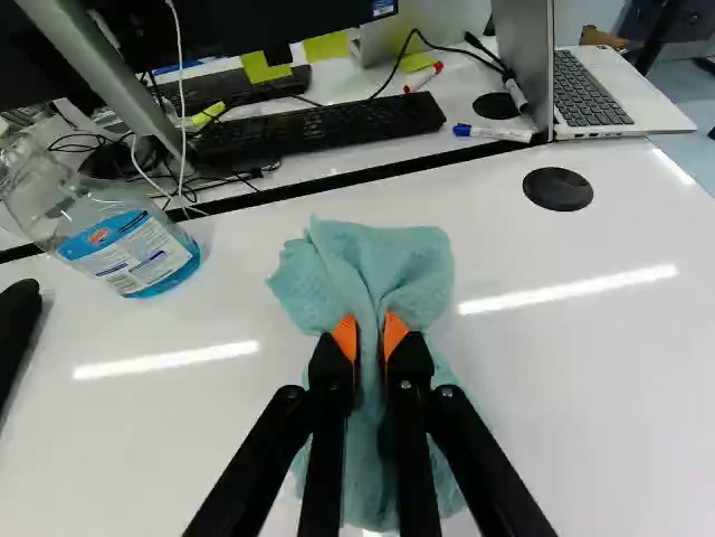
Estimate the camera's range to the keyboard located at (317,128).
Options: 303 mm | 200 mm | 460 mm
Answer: 460 mm
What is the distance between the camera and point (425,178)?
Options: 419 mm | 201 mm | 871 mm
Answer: 419 mm
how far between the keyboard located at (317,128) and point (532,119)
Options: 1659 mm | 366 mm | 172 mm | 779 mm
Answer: 366 mm
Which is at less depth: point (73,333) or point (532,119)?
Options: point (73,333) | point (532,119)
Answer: point (73,333)
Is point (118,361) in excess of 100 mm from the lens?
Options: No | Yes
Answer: Yes
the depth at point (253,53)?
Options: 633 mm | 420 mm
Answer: 420 mm
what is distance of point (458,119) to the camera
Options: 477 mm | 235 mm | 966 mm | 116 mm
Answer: 477 mm
